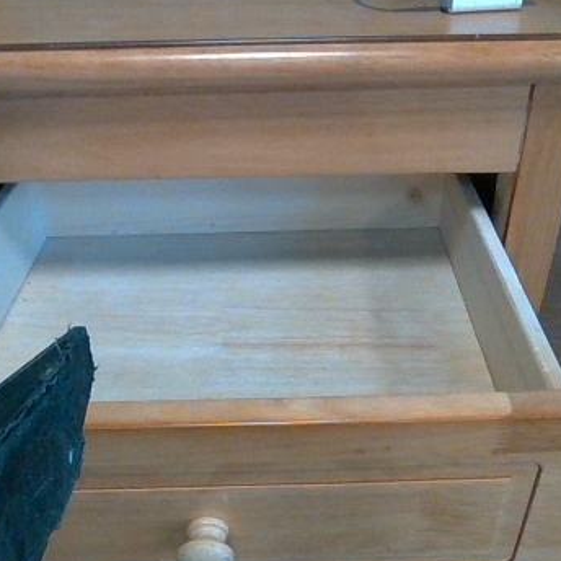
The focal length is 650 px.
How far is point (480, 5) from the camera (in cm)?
41.1
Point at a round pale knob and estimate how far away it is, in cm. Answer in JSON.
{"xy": [204, 556], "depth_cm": 27.6}
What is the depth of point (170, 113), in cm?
38.7
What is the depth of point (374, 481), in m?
0.276
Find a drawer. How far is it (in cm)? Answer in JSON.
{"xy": [328, 377], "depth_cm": 42.1}
